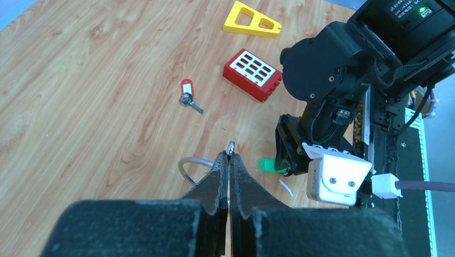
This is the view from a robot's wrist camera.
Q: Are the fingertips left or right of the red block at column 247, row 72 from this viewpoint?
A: left
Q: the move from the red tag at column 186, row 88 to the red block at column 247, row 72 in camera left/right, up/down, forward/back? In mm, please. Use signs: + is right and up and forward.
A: [113, 30, -1]
